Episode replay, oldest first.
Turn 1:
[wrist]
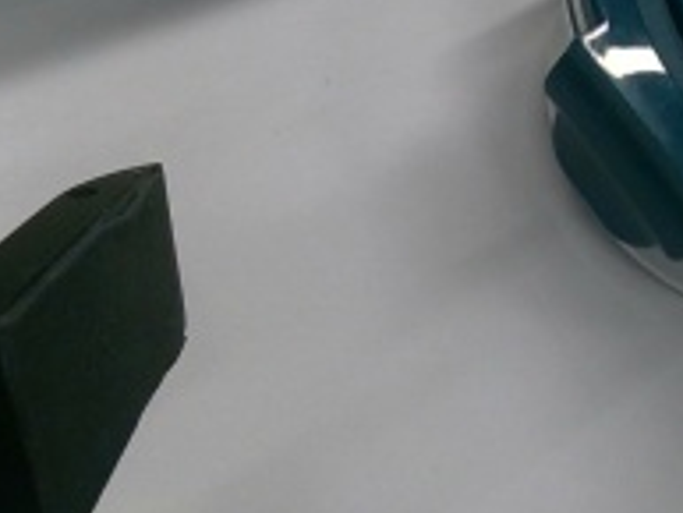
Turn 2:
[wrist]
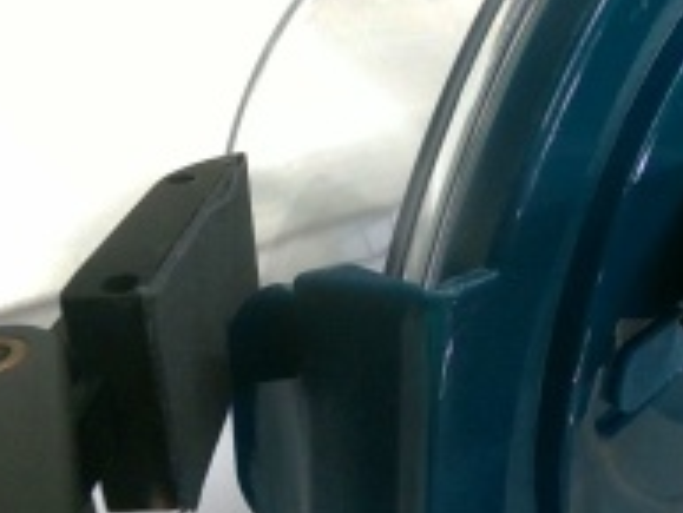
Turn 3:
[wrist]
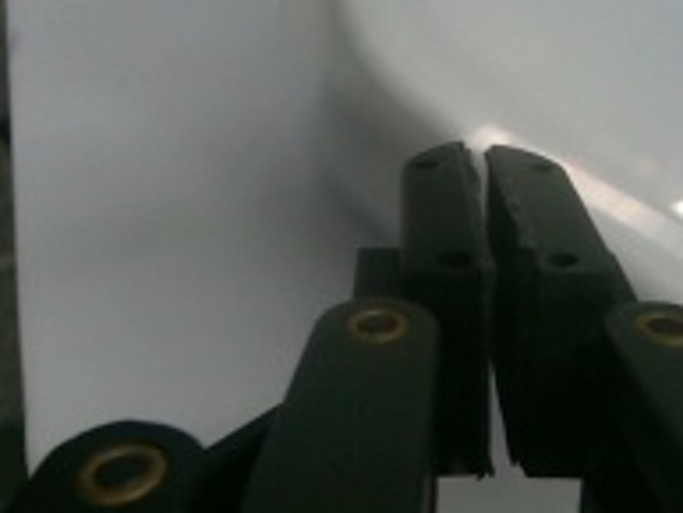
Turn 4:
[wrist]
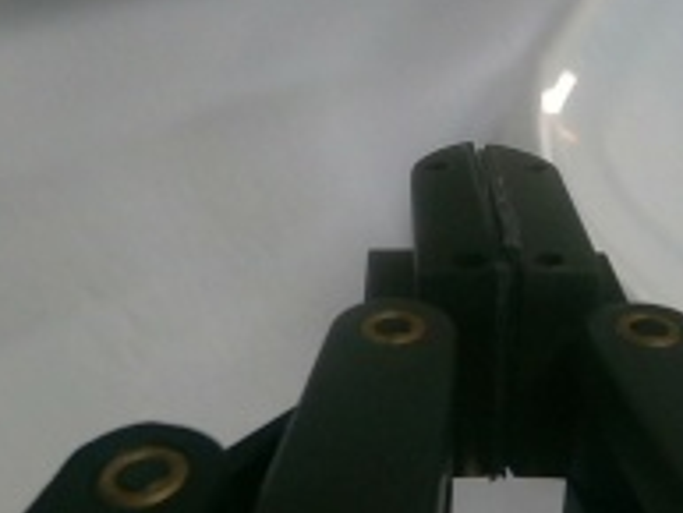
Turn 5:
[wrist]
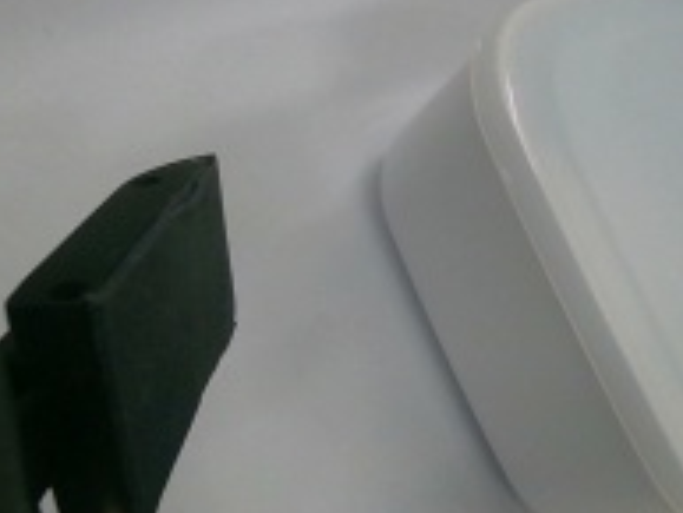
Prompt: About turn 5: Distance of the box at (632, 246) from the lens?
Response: 0.144m.

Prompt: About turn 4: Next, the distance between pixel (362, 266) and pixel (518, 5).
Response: 0.090m.

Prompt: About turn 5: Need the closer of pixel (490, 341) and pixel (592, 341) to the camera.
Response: Pixel (592, 341).

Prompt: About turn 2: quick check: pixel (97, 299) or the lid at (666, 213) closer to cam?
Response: Pixel (97, 299).

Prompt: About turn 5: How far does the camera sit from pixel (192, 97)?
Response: 0.189m.

